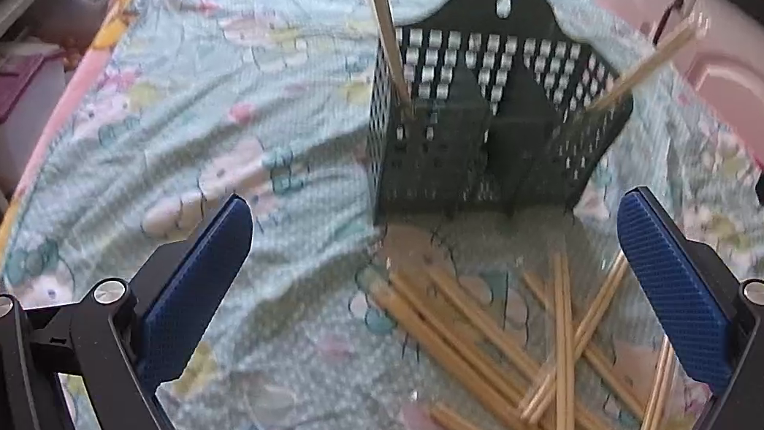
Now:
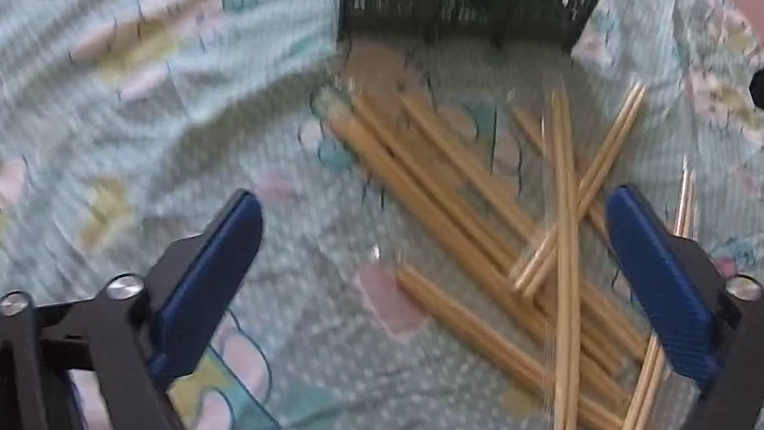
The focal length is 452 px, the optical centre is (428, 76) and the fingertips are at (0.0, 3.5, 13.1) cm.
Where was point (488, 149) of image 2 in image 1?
[501, 309]
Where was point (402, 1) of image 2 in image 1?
[427, 188]
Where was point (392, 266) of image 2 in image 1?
[427, 404]
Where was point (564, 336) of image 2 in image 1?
out of view
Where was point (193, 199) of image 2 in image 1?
[267, 358]
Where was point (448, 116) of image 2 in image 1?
[468, 284]
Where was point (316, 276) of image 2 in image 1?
[369, 414]
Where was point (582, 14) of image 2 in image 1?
[582, 177]
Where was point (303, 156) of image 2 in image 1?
[353, 323]
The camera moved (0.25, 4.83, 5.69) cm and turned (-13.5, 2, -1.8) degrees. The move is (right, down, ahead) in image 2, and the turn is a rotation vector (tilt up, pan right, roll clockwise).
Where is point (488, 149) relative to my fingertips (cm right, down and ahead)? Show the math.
Same point in image 1: (501, 309)
Lens distortion: too large to triangulate
Depth by eye ≈ 23.6 cm
Right of the camera = (x - centre x) × depth / focal length = (488 - 428) × 23.6 / 452 = 3.1 cm
Down from the camera = (y - centre y) × depth / focal length = (149 - 76) × 23.6 / 452 = 3.8 cm
Offset = (right, down, depth) - fingertips = (3.1, 3.8, 23.6) - (0.0, 3.5, 13.1) = (3.1, 0.3, 10.5) cm
Between the fingers? no
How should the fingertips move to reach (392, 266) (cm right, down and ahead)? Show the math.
Same point in image 1: (427, 404)
Lens distortion: significant, but it mostly cancels in the depth
Without the rotation = (427, 404) rotated by (13.5, -2, 1.8) degrees = (405, 263)
Parallax in x = 405 - 392 = 13 px
Pixels from centre = 405 - 428 = -23 px
Depth = (focal length × move right - pixels from centre × move ahead) / parallax = (452 × 0.25 - (-23) × 5.69) / 13 = (113 - (-130.87)) / 13 = 243.87 / 13 = 18.8 cm
Right of the camera ≈ -1.6 cm
Down from the camera ≈ 8.4 cm
Offset = (right, down, depth) - fingertips = (-1.6, 8.4, 18.8) - (0.0, 3.5, 13.1) = (-1.6, 4.9, 5.7) cm
Between the fingers? no
